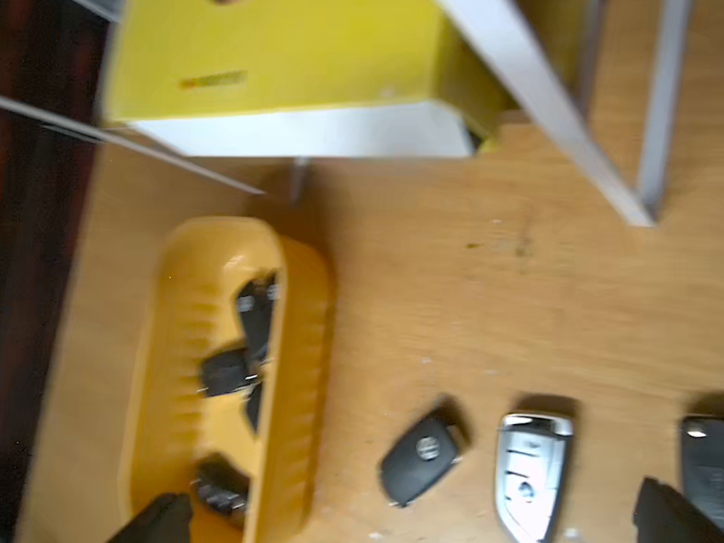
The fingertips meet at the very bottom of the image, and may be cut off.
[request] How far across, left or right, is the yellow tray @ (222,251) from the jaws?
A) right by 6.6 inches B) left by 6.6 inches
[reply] B) left by 6.6 inches
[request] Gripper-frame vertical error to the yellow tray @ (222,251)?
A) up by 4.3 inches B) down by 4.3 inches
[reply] B) down by 4.3 inches
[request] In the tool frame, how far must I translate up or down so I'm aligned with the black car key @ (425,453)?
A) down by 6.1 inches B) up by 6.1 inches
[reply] A) down by 6.1 inches
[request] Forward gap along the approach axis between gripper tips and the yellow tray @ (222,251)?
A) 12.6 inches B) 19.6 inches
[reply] A) 12.6 inches
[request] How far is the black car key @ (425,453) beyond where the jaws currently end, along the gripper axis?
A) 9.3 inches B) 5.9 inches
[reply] B) 5.9 inches
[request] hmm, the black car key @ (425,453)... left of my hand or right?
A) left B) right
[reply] B) right
